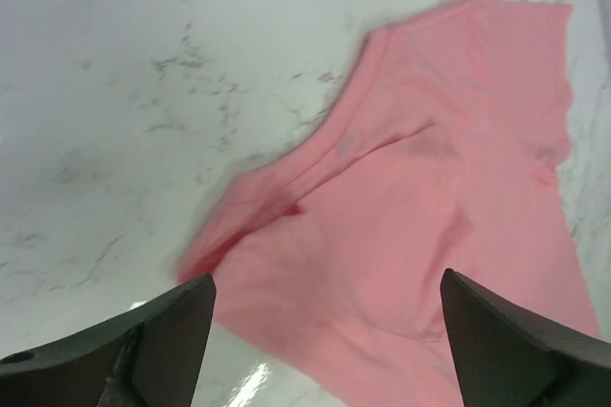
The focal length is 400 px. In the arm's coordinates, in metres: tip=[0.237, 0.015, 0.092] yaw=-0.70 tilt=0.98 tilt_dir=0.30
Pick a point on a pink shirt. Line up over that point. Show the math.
Pink shirt: at (424, 176)
Spot straight below the gripper: (235, 257)
Gap right in the picture ≈ 0.164 m
Gap up in the picture ≈ 0.046 m
Picture right, in the arm's axes = (cos(yaw), sin(yaw)) = (cos(-0.70), sin(-0.70)) = (0.765, -0.644)
Picture up, in the arm's axes = (-sin(yaw), cos(yaw)) = (0.644, 0.765)
Move = gap right * picture right + gap up * picture up = 0.164 * (0.765, -0.644) + 0.046 * (0.644, 0.765) = (0.155, -0.070) m
Target = tip + move = (0.237, 0.015) + (0.155, -0.070) = (0.392, -0.055) m
Distance to move = sqrt(0.155^2 + (-0.070)^2) = 0.170 m
Lined up before the move (within 0.02 m)? 0.170 >= 0.02, so no
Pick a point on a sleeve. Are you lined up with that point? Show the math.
Sleeve: at (526, 54)
Spot straight below the gripper: (235, 257)
Gap right in the picture ≈ 0.317 m
Gap up in the picture ≈ 0.169 m
Picture right, in the arm's axes = (cos(yaw), sin(yaw)) = (cos(-0.70), sin(-0.70)) = (0.765, -0.644)
Picture up, in the arm's axes = (-sin(yaw), cos(yaw)) = (0.644, 0.765)
Move = gap right * picture right + gap up * picture up = 0.317 * (0.765, -0.644) + 0.169 * (0.644, 0.765) = (0.351, -0.075) m
Target = tip + move = (0.237, 0.015) + (0.351, -0.075) = (0.588, -0.060) m
Distance to move = sqrt(0.351^2 + (-0.075)^2) = 0.359 m
Lined up (within 0.02 m)? 0.359 >= 0.02, so no
